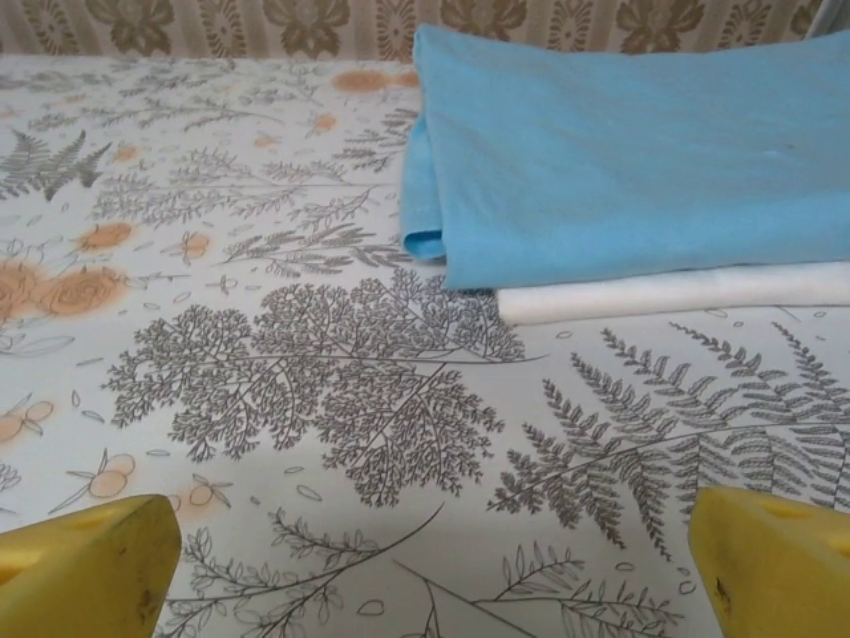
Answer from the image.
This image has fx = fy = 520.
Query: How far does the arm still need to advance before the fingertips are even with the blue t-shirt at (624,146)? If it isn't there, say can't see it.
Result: 0.174 meters
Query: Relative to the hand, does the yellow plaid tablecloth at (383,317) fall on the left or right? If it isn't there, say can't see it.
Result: can't see it
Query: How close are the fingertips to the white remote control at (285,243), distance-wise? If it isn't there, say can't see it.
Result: can't see it
